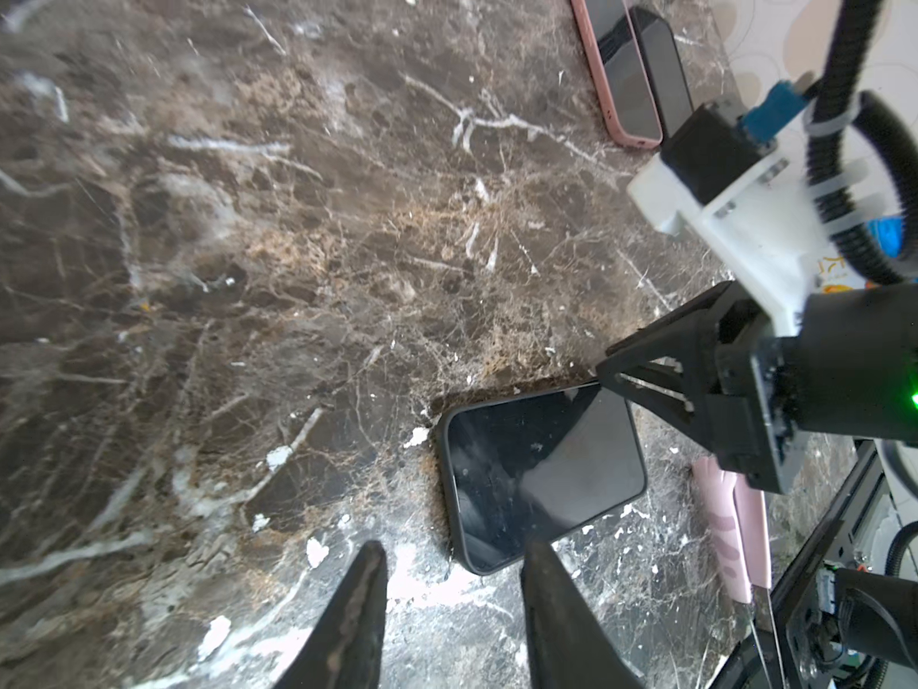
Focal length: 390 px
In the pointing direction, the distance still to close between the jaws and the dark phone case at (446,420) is 0.09 meters.
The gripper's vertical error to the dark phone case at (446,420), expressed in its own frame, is 0.03 meters down.
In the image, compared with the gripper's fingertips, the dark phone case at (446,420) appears higher.
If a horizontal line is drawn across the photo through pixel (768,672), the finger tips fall above it.
